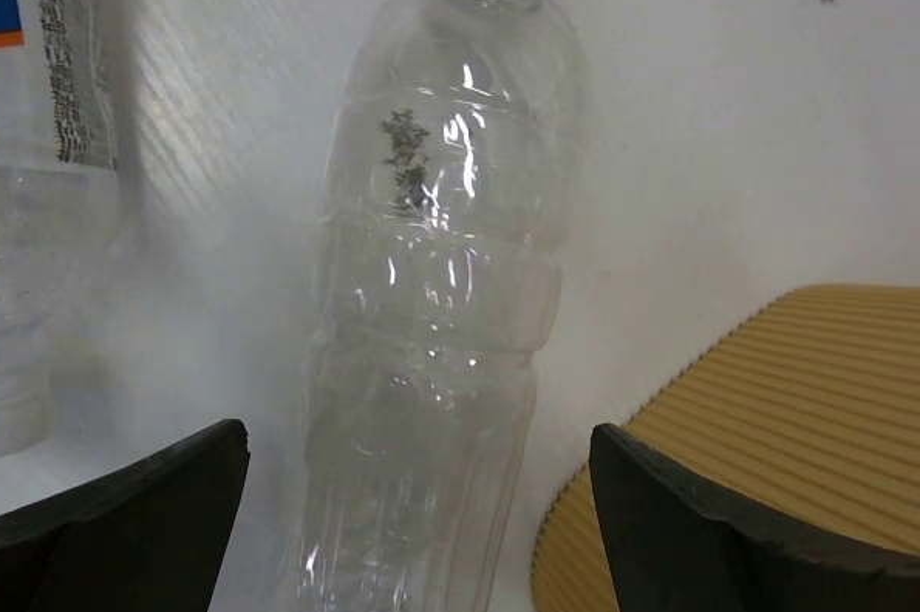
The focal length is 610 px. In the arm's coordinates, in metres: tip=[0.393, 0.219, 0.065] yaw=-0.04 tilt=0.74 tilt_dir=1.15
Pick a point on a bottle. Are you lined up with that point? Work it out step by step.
Bottle: at (453, 161)
Where the gripper would land if it went straight down: (371, 389)
Offset right in the picture: about 0.026 m
Offset up in the picture: about 0.071 m
Picture right, in the arm's axes = (cos(yaw), sin(yaw)) = (cos(-0.04), sin(-0.04)) = (0.999, -0.040)
Picture up, in the arm's axes = (-sin(yaw), cos(yaw)) = (0.040, 0.999)
Move = offset right * picture right + offset up * picture up = 0.026 * (0.999, -0.040) + 0.071 * (0.040, 0.999) = (0.029, 0.070) m
Target = tip + move = (0.393, 0.219) + (0.029, 0.070) = (0.422, 0.289) m
Distance to move = sqrt(0.029^2 + 0.070^2) = 0.076 m
Lined up (within 0.02 m)? 0.076 >= 0.02, so no
